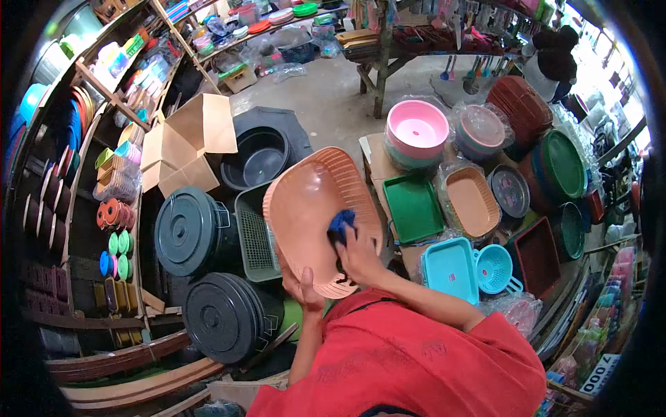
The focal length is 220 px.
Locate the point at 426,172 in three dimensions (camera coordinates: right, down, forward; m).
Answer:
(0.485, -0.153, 1.014)

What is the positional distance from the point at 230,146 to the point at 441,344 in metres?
1.614

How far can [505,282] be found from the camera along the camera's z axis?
692 mm

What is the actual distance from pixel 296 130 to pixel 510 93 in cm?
179.7

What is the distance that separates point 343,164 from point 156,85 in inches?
115.09

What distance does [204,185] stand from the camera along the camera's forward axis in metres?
1.317

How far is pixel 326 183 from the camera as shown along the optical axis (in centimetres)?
51.6

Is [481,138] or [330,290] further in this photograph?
[481,138]

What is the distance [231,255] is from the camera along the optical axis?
3.884 feet

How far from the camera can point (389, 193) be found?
3.481 feet

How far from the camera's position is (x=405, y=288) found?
415mm

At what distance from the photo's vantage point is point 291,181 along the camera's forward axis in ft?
1.442

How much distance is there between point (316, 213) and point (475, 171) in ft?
2.801

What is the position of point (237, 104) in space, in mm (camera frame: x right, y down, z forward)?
(-1177, -1236, 2305)

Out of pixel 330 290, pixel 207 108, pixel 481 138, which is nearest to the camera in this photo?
pixel 330 290

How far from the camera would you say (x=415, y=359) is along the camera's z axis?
0.711 feet

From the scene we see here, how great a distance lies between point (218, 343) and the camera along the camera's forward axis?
0.832 m

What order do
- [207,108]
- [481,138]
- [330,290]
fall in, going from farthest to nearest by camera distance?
[207,108] > [481,138] > [330,290]

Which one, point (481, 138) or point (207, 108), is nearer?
point (481, 138)

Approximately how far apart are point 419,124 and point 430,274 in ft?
2.408

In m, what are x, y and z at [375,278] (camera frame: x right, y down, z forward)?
(0.096, 0.164, 0.438)

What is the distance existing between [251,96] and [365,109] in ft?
4.690
